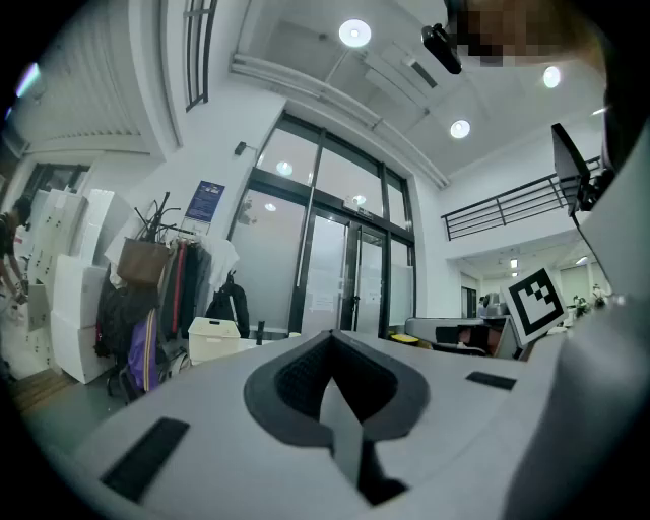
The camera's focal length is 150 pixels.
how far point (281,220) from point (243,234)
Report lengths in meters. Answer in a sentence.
Measured in 3D, the distance from point (281,220) to point (243,234) is 0.54 m.
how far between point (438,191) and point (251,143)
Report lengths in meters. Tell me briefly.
From point (438,191) to point (251,143) it is 5.14 m.
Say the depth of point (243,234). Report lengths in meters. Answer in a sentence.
The distance between the camera and point (243,234) comes out to 1.76 m.
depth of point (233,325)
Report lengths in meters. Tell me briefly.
The camera is separated from point (233,325) by 0.88 m.
